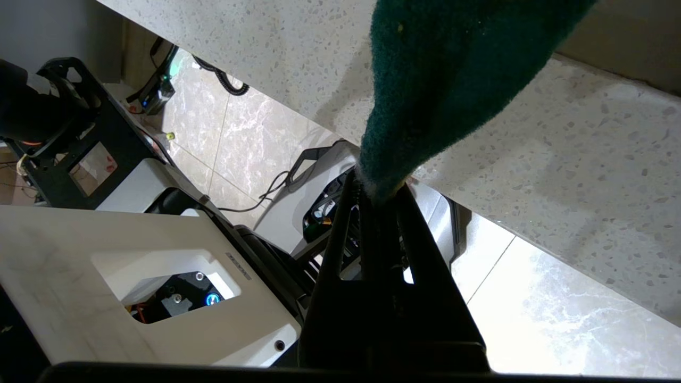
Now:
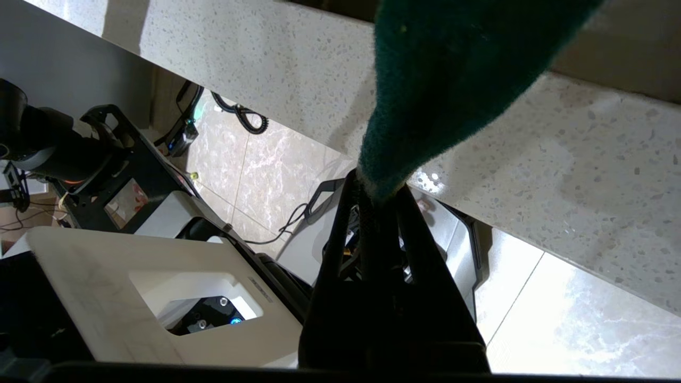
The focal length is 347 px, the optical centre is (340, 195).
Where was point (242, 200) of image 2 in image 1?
[221, 164]
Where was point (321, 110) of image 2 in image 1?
[308, 82]
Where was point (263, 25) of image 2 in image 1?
out of view
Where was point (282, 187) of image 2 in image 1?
[263, 152]
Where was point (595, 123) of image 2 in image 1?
[607, 117]
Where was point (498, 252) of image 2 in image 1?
[475, 227]
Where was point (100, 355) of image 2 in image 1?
[55, 354]
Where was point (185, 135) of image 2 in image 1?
[160, 92]
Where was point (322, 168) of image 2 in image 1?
[304, 134]
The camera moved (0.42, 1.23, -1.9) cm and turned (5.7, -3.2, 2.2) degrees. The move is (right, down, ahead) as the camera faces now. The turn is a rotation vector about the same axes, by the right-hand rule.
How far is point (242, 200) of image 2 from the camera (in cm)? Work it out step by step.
Match in image 1: (221, 164)
Lens distortion: small
Without the rotation = (221, 164) rotated by (-5.7, 3.2, -2.2) degrees = (242, 203)
Disparity in y = 203 - 200 = 3 px, too small to triangulate
Estimated depth ≈ 155.6 cm
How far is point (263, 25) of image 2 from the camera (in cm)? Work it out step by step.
Match in image 1: out of view, so can't triangulate
Estimated depth ≈ 31.9 cm
